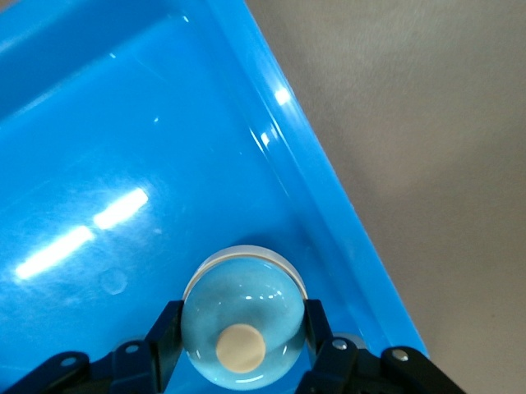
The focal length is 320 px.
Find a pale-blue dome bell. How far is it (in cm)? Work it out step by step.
Position in the image: (242, 316)
Edge pixels: (182, 316), (303, 318)
Apparent size = √((303 - 182)² + (318 - 316)²) = 121 px
Real size ≈ 5.3 cm
Distance from the camera = focal length × real size / apparent size = 320 × 5.3 / 121 = 14.0 cm
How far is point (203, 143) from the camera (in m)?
0.171
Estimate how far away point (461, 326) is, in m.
0.181
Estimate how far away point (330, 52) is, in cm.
16.6
